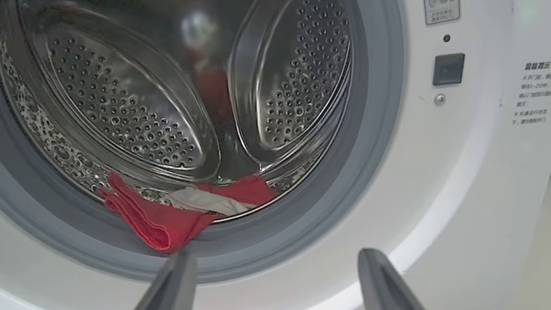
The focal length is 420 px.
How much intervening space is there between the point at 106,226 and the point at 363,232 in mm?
230

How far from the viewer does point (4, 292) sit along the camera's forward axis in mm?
346

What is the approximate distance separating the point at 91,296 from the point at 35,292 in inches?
1.90

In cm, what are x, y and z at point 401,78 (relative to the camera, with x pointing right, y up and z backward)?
(9.5, 5.7, -32.0)

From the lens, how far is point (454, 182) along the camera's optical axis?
0.345 metres

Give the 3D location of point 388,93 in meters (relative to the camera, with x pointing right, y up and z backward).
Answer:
(0.087, 0.046, -0.323)

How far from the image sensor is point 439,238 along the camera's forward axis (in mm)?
367

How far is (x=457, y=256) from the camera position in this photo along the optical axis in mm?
378

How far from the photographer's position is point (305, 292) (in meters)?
0.382

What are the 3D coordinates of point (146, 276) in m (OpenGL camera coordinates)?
(-0.121, -0.114, -0.372)

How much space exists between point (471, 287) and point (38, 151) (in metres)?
0.426

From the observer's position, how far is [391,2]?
0.298 metres

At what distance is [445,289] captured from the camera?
0.392 metres

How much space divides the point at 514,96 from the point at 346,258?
19.0cm

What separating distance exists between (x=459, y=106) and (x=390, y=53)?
71 millimetres

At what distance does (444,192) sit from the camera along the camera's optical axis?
0.349 meters

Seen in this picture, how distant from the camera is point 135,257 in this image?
0.365 metres

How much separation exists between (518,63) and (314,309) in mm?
269
